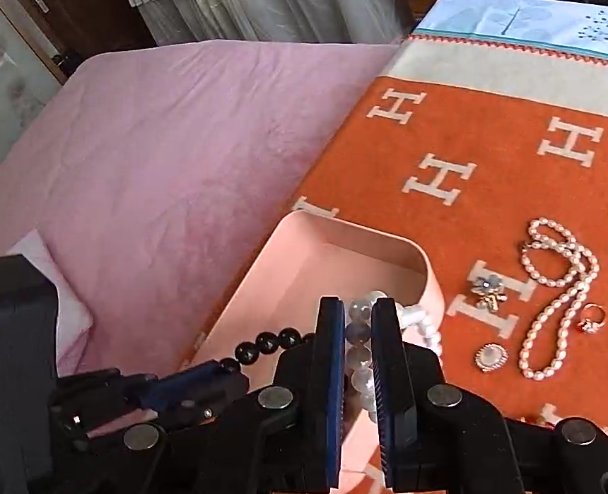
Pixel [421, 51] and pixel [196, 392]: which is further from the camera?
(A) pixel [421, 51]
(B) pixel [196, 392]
A
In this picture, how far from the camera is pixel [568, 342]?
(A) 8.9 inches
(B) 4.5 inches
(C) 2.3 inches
A
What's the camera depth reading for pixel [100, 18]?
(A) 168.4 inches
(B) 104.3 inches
B
